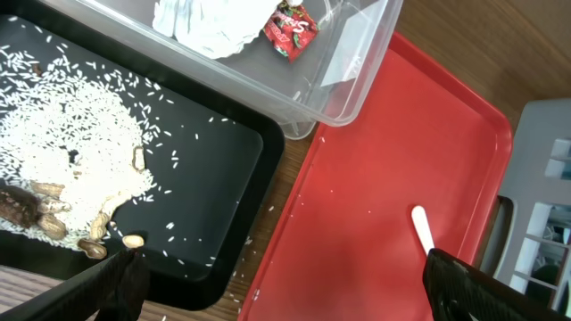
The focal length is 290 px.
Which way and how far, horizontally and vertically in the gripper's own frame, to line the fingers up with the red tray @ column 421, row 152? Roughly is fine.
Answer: 179 mm right, 85 mm down
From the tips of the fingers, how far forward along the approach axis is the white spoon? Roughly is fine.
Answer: 237 mm
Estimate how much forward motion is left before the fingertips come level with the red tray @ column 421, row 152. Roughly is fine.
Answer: 279 mm
